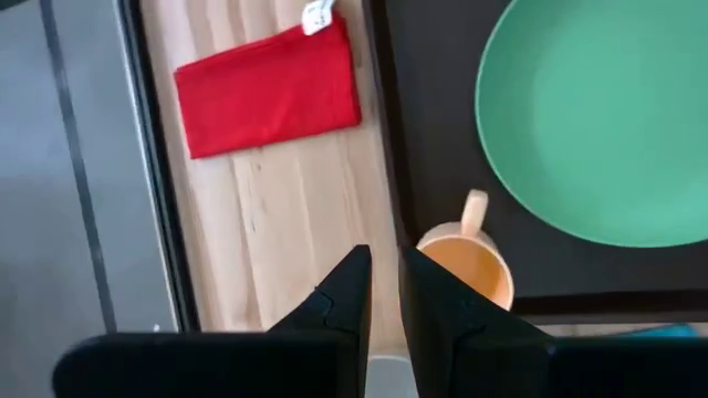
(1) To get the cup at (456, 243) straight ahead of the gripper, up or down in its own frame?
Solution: Down.
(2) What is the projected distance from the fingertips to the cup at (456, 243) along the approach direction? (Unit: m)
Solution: About 0.160 m.
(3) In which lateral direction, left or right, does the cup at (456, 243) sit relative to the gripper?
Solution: Right.
